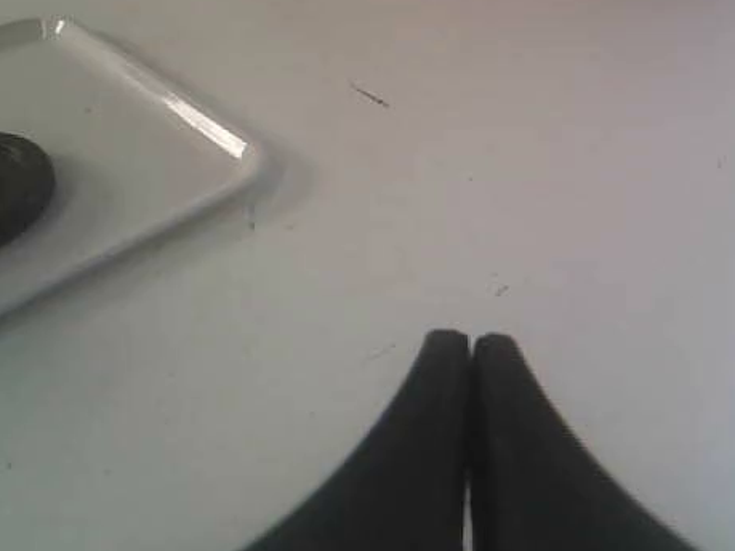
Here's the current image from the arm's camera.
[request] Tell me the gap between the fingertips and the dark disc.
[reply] 13.0 in
